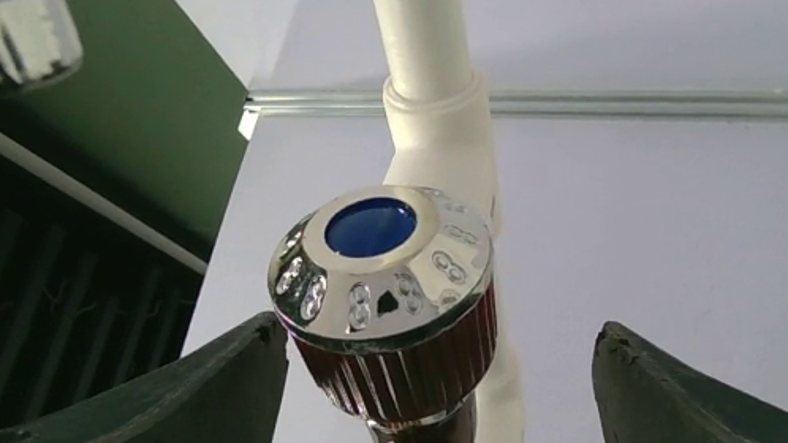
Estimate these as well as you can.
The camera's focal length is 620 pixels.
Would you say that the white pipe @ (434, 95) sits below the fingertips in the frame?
no
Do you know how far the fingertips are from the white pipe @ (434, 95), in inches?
3.0
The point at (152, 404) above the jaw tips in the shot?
no
